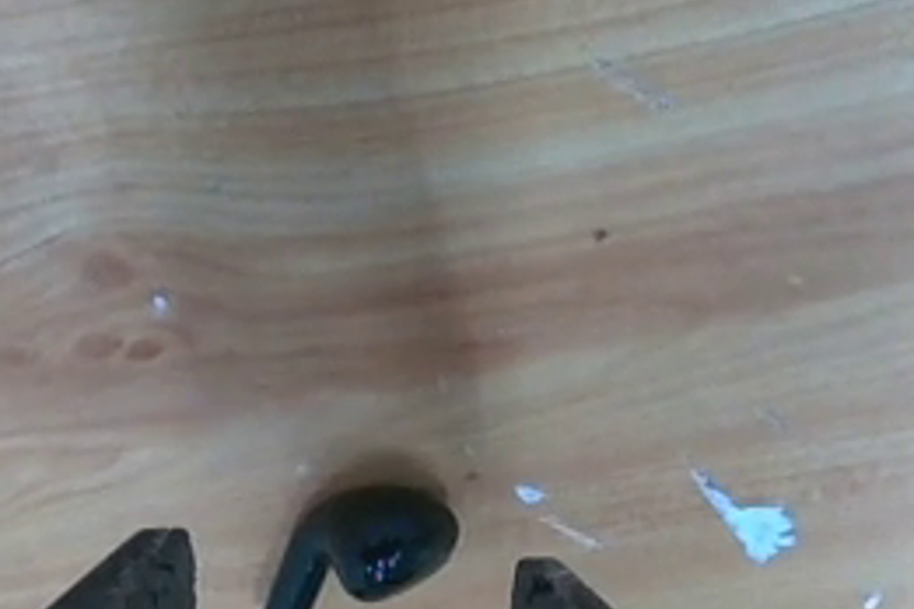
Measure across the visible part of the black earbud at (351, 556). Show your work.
Actual span ≈ 1.4 cm
Edges: (325, 497), (371, 599)
Span in pixels = √((371 − 325)² + (599 − 497)²) = 112 px
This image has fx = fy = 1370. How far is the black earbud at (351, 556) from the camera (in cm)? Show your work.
Depth = focal length × actual span / span in pixels = 1370 × 1.4 / 112 = 17.1 cm
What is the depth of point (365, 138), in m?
0.14
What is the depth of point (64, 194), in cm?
15.0
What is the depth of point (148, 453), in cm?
17.2
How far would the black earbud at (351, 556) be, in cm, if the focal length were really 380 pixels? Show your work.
Depth = focal length × actual span / span in pixels = 380 × 1.4 / 112 = 4.8 cm
